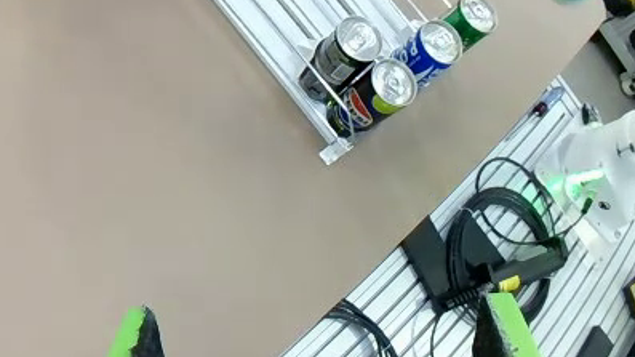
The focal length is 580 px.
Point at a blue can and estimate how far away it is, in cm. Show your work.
Pixel: (432, 50)
Edges: (416, 32), (444, 69)
Span in the image = √((444 − 416)² + (69 − 32)²) = 46 px
Physical span ≈ 4.8 cm
Depth = focal length × physical span / span in the image = 580 × 4.8 / 46 = 60.5 cm
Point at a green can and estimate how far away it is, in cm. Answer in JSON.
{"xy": [475, 18], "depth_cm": 61.1}
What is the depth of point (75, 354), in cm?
50.9
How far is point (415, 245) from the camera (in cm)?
81.9
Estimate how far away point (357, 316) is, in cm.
74.9
